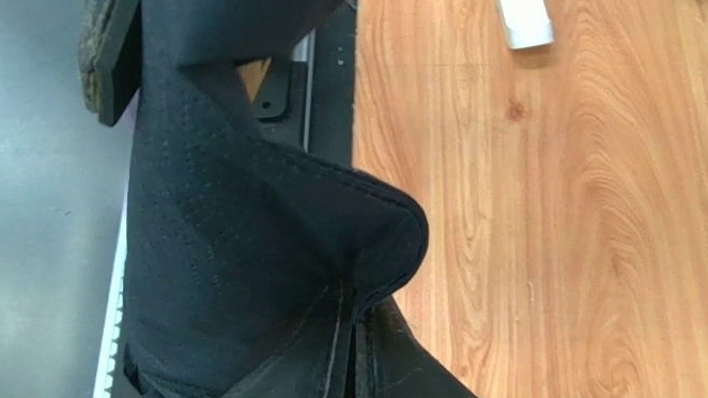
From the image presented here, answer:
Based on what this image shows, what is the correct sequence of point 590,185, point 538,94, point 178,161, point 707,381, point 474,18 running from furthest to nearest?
point 474,18 → point 538,94 → point 590,185 → point 707,381 → point 178,161

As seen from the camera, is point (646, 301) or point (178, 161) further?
point (646, 301)

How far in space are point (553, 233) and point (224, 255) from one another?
1.222 feet

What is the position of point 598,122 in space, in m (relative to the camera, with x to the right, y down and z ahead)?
(0.169, -0.052, 0.477)

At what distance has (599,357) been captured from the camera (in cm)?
41.5

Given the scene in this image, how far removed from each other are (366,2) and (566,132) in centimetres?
18.9

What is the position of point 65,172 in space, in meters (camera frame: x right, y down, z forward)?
(-0.220, -0.020, 0.526)

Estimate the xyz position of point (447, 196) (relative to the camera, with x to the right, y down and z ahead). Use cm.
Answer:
(6.4, -0.2, 47.3)

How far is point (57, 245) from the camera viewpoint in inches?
19.72

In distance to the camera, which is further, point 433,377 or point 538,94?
point 538,94

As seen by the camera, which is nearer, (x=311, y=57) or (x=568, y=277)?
(x=568, y=277)

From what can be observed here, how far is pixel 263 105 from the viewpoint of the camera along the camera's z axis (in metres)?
0.52

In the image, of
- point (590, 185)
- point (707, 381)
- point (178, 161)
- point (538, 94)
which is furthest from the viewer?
point (538, 94)

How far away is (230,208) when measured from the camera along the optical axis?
3.95 inches

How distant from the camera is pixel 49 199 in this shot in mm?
518

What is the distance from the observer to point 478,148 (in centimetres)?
48.4

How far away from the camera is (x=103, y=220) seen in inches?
19.77

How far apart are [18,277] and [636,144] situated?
44.5 centimetres

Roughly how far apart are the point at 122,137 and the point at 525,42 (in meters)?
0.31

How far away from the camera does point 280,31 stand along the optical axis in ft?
0.25

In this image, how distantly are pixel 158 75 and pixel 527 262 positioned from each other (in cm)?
39.2

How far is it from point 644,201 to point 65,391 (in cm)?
40.2

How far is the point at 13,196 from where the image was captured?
0.53m
